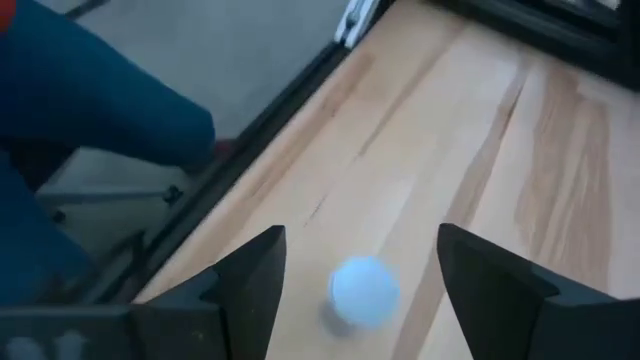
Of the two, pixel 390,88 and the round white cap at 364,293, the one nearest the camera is the round white cap at 364,293.
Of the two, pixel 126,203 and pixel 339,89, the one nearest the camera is pixel 339,89.
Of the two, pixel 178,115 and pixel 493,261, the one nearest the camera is pixel 493,261.
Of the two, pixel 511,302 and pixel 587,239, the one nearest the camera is pixel 511,302.
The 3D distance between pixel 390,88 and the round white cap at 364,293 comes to 18.9 cm.
